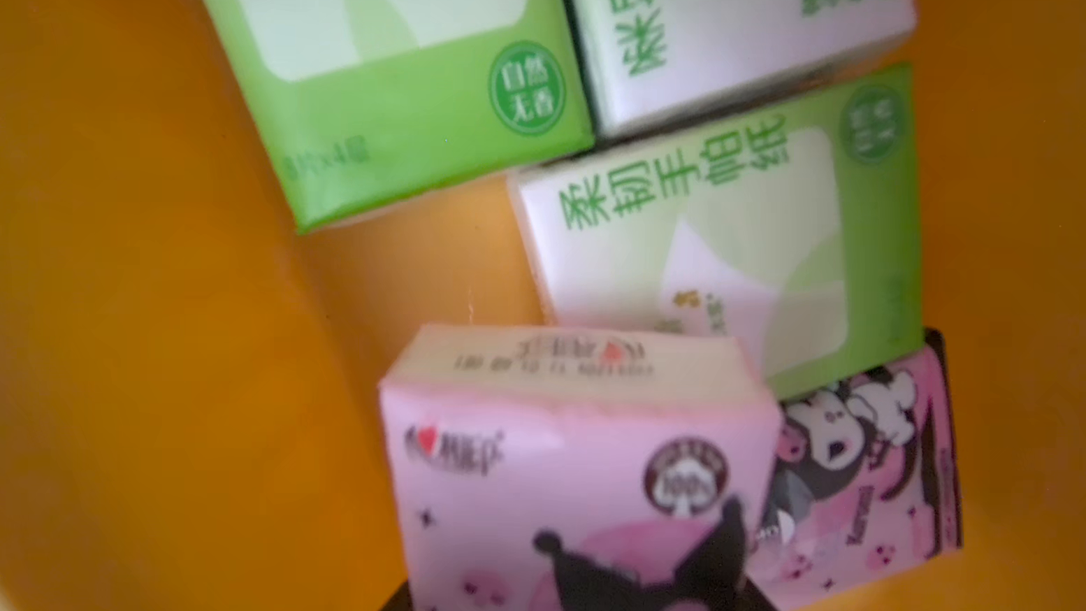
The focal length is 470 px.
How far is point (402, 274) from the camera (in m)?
0.11
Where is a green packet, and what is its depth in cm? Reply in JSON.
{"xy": [399, 48], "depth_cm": 7.2}
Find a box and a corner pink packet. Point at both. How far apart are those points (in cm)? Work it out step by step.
Box: at (711, 16), depth ≈ 7.6 cm
Corner pink packet: at (534, 537), depth ≈ 6.8 cm
Difference across the image ≈ 8.1 cm
Depth difference = 7.6 - 6.8 = 0.8 cm
Distance = √(difference across the image² + depth difference²) = √(8.1² + 0.8²) = 8.1 cm
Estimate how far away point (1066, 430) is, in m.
0.09
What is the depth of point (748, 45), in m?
0.08
